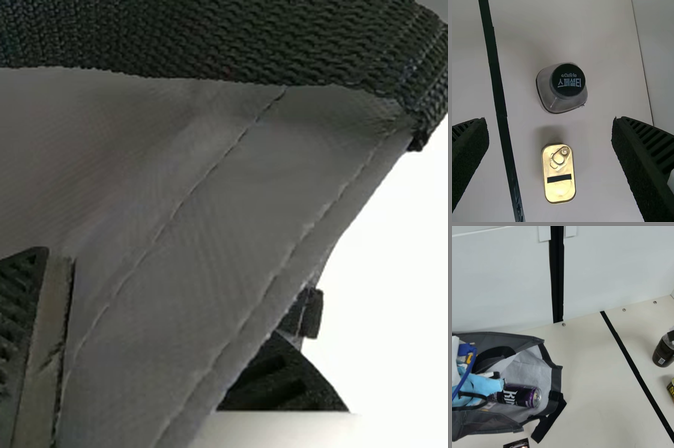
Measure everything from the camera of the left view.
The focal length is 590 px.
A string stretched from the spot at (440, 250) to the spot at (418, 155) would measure 0.07 m.
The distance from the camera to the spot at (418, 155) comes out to 0.48 m.
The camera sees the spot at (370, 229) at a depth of 0.44 m.
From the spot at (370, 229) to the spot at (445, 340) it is 0.10 m.
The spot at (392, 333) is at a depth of 0.43 m.
